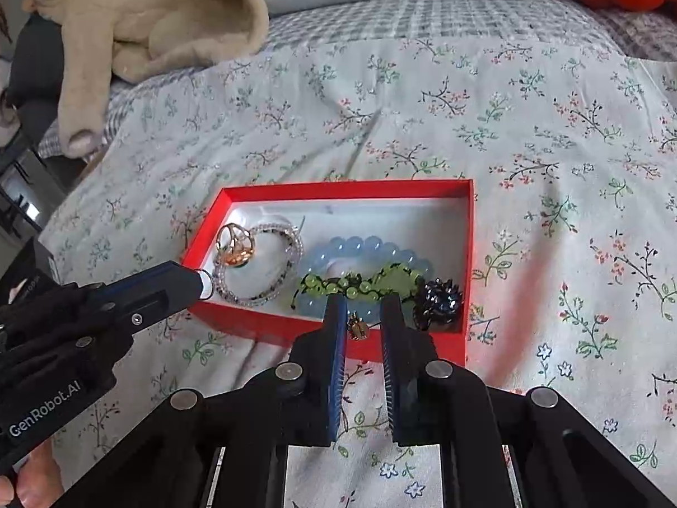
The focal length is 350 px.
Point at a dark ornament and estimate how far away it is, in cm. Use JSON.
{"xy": [440, 301], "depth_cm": 14.1}
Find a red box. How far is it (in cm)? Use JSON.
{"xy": [342, 190], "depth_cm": 21.3}
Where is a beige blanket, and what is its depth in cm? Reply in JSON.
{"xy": [152, 1], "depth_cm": 69.3}
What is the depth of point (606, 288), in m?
0.176
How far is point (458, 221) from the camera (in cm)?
18.4
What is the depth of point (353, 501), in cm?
13.2
